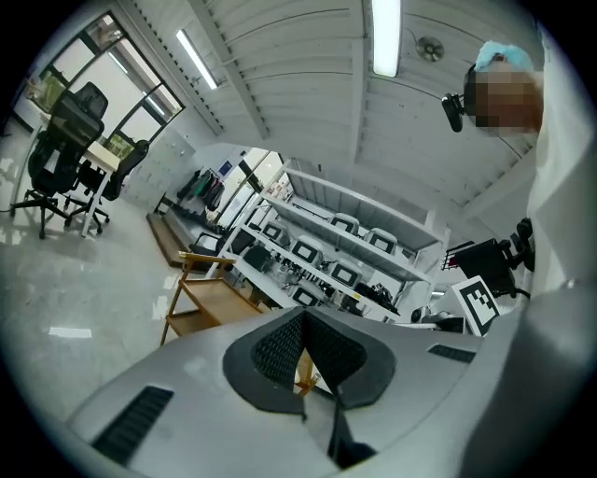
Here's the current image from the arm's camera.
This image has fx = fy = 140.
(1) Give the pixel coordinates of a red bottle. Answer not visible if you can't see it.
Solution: not visible
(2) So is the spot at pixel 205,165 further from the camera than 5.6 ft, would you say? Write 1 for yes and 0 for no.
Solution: 1
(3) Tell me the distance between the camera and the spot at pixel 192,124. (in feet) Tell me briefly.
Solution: 7.8 ft.
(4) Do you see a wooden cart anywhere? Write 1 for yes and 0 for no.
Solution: 1
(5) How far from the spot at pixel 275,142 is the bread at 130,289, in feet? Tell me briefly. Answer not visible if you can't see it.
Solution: not visible
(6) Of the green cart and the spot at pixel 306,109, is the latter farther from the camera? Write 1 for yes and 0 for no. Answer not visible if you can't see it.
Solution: not visible
